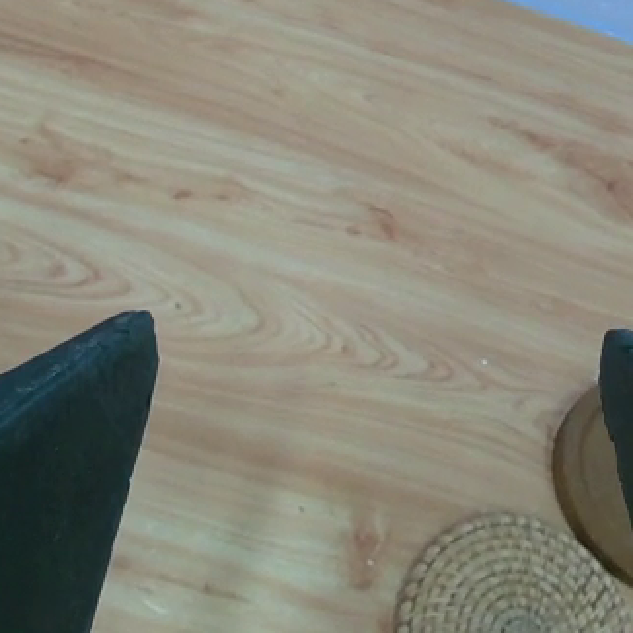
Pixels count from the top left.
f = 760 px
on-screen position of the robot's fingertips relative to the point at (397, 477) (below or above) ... above
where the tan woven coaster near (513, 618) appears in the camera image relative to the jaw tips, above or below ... below
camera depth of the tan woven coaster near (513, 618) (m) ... 0.331
